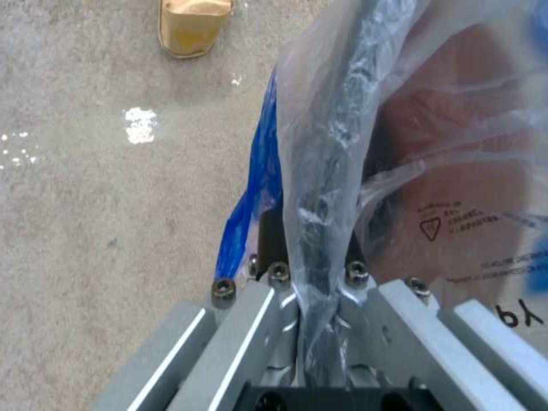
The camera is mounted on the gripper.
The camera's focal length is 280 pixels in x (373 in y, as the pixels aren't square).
1. Work out how far the point at [146, 302] is from the camera's viewpoint. Measure in centimeters. Reply in plain English.
I'd say 42.4cm.
2. Estimate how far from the lens the point at [30, 109] is. Measure in centimeters. Reply in plain English.
The depth is 40.8cm.
3. Estimate the camera's range to the point at [108, 192]. Measure in centimeters. Reply in plain English.
Roughly 42.4cm.
4. What's the depth to the point at [191, 86]? Measure in centimeters. Reply in plain English.
45.8cm, roughly.
5. Which is nearer to the camera, would you say: the point at [262, 48] or the point at [96, 374]? Reply in plain English.
The closer one is the point at [96, 374].
6. In this image, is the point at [116, 335] over 30cm away from the camera? Reply YES or NO.
YES
7. Judging from the image, how far is the point at [262, 48] from the point at [116, 335]? Measure in centimeters. Reply in plain English.
Just about 41.7cm.
